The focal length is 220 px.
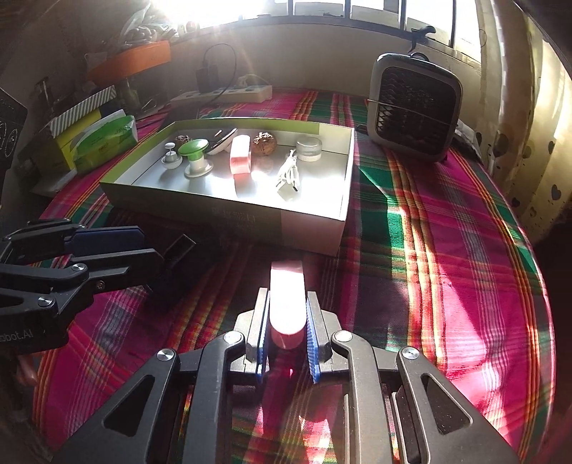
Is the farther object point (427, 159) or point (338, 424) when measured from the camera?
point (427, 159)

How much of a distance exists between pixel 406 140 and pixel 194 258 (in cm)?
26.6

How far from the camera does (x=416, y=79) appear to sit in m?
0.165

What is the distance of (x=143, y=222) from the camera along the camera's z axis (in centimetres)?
17.4

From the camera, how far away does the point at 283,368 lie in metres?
0.103

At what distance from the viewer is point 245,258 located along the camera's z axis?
0.488 ft

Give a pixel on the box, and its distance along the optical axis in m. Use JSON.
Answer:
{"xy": [340, 220], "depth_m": 0.119}

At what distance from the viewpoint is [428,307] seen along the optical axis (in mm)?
119

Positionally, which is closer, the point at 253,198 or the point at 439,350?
the point at 439,350

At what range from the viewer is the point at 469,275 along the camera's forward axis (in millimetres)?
131

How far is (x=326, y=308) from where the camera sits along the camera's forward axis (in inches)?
4.92

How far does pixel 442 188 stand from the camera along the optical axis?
0.204 m

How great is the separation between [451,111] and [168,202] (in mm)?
309

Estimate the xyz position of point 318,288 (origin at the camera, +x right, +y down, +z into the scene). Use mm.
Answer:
(21, 30, 134)

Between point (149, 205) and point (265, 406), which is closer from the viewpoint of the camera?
point (265, 406)

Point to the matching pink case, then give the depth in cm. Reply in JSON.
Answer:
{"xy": [240, 156], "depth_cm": 19.5}

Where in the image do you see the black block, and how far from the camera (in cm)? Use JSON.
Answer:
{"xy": [172, 271], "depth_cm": 12.1}

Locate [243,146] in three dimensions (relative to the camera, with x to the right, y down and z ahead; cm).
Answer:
(-4.1, -9.2, 20.3)

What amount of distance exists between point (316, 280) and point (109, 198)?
227 mm
